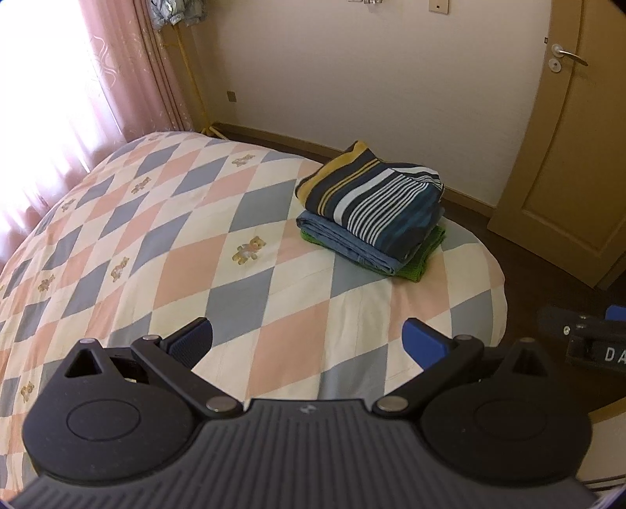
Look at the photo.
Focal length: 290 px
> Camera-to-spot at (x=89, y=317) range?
approximately 23.1 inches
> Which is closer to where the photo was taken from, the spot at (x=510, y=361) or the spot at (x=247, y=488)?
the spot at (x=247, y=488)
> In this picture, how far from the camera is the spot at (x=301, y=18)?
approximately 46.2 inches
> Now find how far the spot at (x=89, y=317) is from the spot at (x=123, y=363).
approximately 28.5 inches
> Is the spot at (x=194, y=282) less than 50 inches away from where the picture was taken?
yes
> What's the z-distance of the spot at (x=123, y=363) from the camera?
approximately 3.2 inches
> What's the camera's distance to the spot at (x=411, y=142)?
approximately 55.7 inches
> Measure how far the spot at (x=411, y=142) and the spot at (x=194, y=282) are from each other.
approximately 51.6 inches
